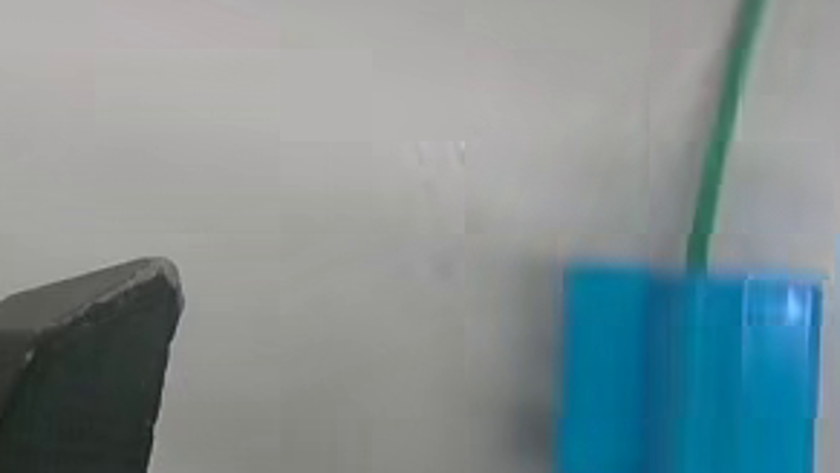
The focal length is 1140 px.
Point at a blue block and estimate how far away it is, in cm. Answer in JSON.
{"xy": [685, 367], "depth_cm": 12.9}
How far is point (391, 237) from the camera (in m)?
0.158
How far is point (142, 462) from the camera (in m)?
0.093
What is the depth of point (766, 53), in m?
0.150
